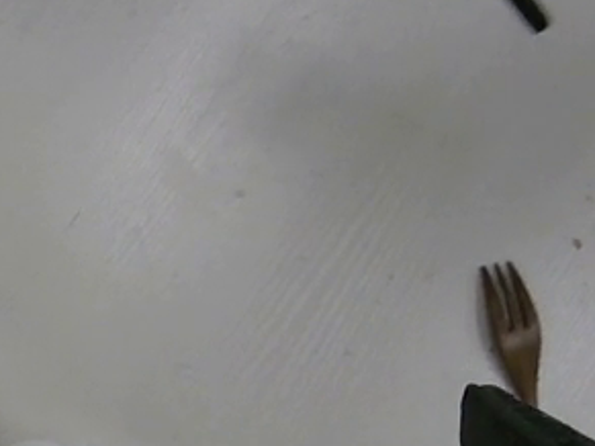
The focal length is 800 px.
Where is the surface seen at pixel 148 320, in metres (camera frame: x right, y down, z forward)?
(-0.072, 0.047, 0.380)

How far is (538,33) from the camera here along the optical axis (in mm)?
432

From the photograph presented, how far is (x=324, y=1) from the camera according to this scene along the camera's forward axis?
0.418 metres

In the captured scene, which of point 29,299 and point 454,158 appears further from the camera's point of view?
point 454,158

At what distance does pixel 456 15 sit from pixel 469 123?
56mm

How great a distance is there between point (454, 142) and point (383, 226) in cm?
5.7

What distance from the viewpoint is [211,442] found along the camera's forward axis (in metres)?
0.374

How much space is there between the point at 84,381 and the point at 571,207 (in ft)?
0.849

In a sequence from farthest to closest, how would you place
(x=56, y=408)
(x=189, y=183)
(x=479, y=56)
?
(x=479, y=56) > (x=189, y=183) > (x=56, y=408)

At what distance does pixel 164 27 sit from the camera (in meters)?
0.404

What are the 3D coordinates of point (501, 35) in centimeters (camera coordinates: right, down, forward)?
(10.4, -9.4, 42.8)

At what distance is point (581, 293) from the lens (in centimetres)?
41.3

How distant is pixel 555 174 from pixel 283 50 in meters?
0.152

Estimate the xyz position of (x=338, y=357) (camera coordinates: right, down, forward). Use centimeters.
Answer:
(2.0, 6.6, 39.0)

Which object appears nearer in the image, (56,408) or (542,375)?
(56,408)

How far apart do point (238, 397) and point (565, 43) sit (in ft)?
0.811

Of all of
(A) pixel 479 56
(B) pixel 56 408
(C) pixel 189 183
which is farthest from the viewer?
(A) pixel 479 56

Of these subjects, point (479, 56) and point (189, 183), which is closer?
point (189, 183)

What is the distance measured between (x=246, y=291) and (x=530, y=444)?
281mm

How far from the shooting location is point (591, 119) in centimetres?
42.8

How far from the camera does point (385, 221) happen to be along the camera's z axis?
40.4cm

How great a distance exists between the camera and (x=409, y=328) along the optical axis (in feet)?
1.303

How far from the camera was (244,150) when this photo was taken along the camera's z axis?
400mm
